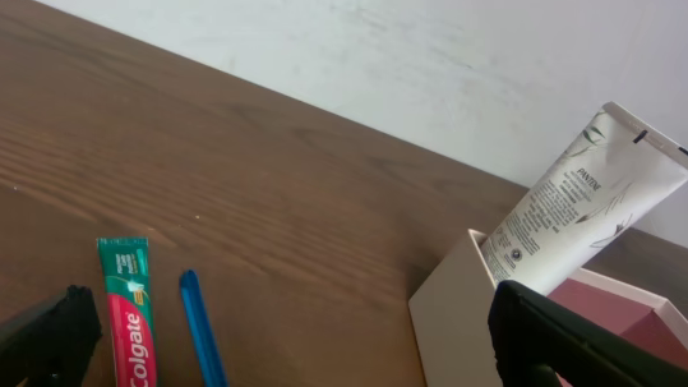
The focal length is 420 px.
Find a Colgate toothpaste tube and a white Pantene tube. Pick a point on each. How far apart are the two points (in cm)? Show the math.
Colgate toothpaste tube: at (123, 252), depth ~ 28.3 cm
White Pantene tube: at (622, 167), depth ~ 24.0 cm
Difference across the image ~ 31.4 cm
Depth difference = 28.3 - 24.0 = 4.3 cm
Total distance = sqrt(difference across the image**2 + depth difference**2) = sqrt(31.4**2 + 4.3**2) = 31.7 cm
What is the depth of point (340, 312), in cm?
32.5
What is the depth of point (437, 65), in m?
0.589
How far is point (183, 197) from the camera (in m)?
0.365
